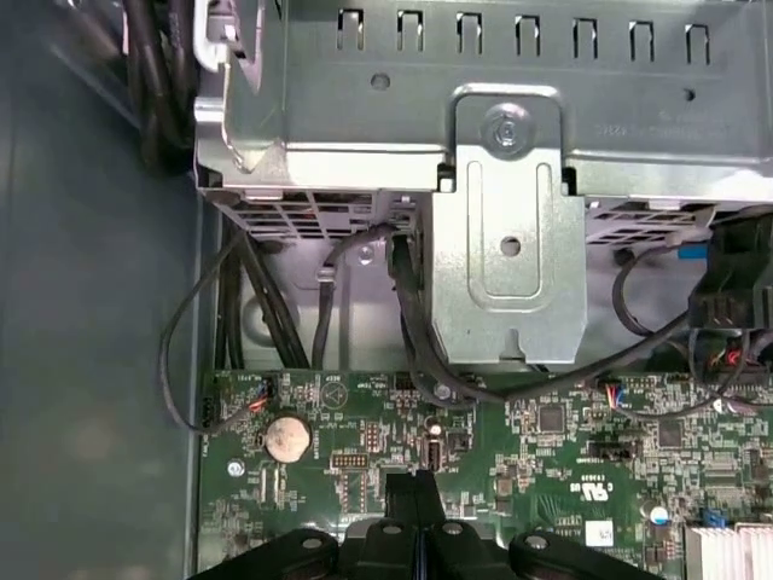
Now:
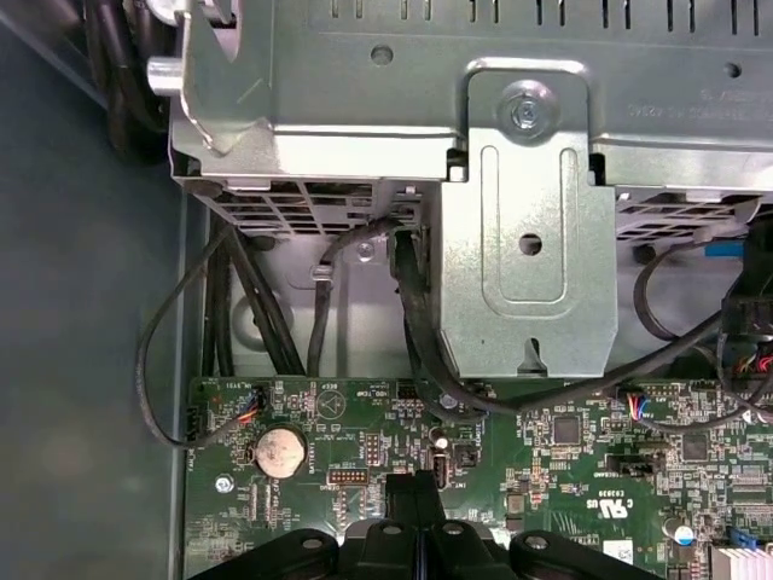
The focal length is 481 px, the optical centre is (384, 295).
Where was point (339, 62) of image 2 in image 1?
[343, 88]
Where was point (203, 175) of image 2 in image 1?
[224, 187]
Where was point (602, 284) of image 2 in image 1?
[573, 281]
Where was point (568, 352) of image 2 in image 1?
[543, 341]
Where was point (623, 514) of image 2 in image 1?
[604, 497]
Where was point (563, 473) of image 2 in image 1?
[548, 458]
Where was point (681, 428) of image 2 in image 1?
[657, 417]
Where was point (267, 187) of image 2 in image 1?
[279, 197]
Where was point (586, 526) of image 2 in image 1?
[569, 508]
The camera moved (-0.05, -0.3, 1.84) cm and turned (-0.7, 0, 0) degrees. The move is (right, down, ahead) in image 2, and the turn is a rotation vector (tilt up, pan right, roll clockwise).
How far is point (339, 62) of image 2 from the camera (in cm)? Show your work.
In image 1: (343, 88)
Lens distortion: small
With the camera's turn undone = (343, 88) rotated by (0.7, 0, 0) degrees = (343, 81)
Parallax in y = 81 - 62 = 19 px
Pixels from centre = 81 - 295 = -214 px
Depth = (focal length × move down - pixels from centre × move ahead) / parallax = (481 × (-0.3) - (-214) × 1.84) / 19 = (-144.3 - (-393.76)) / 19 = 249.46 / 19 = 13.1 cm
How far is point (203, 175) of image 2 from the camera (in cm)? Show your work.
In image 1: (224, 187)
Lens distortion: small
With the camera's turn undone = (224, 187) rotated by (0.7, 0, 0) degrees = (224, 181)
Parallax in x = 224 - 203 = 21 px
Pixels from centre = 224 - 384 = -160 px
Depth = (focal length × move right - pixels from centre × move ahead) / parallax = (481 × (-0.05) - (-160) × 1.84) / 21 = (-24.05 - (-294.4)) / 21 = 270.35 / 21 = 12.9 cm
